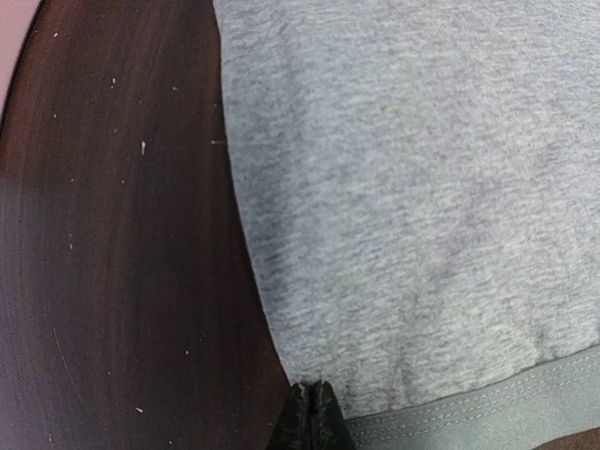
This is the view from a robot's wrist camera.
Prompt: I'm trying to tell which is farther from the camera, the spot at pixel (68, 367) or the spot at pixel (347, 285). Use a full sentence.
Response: Of the spot at pixel (68, 367) and the spot at pixel (347, 285), the camera is farther from the spot at pixel (68, 367).

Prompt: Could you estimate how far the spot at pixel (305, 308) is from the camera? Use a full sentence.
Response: The depth of the spot at pixel (305, 308) is 87mm.

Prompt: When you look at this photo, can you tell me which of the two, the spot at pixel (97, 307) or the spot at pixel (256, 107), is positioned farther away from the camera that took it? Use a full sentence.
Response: Between the spot at pixel (256, 107) and the spot at pixel (97, 307), the one that lies farther from the camera is the spot at pixel (97, 307).

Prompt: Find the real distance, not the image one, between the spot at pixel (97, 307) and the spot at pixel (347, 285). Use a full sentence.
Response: The estimated distance from the spot at pixel (347, 285) to the spot at pixel (97, 307) is 121mm.

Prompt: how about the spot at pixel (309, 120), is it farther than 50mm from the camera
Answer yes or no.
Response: yes

